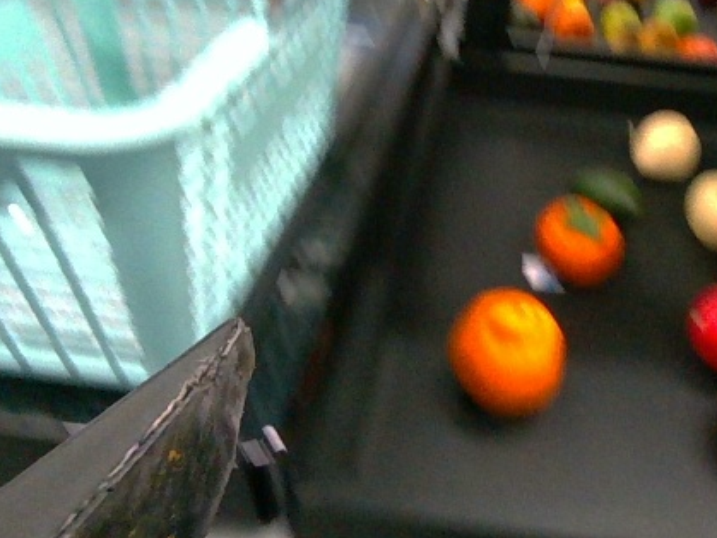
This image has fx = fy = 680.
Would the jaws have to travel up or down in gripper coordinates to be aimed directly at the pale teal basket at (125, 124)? down
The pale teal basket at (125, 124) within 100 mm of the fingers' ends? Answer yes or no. no
